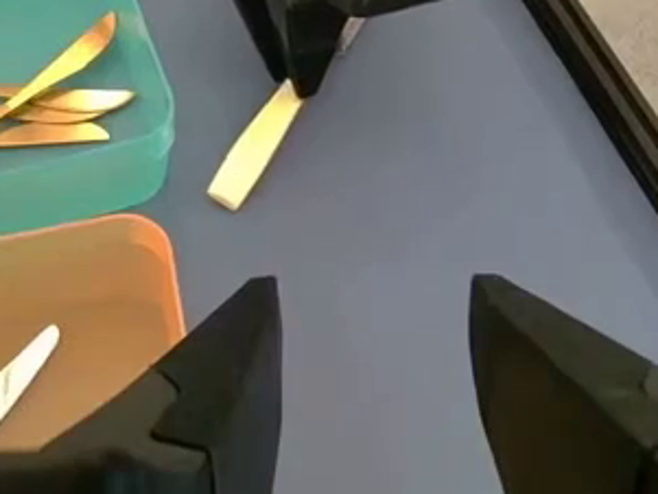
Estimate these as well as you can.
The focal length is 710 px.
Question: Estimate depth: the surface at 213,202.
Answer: Estimated at 0.367 m.

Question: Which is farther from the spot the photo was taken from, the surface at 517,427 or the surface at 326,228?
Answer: I think the surface at 326,228.

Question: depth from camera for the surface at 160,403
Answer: Looks like 0.068 m.

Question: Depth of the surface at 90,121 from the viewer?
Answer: It's about 0.375 m away.

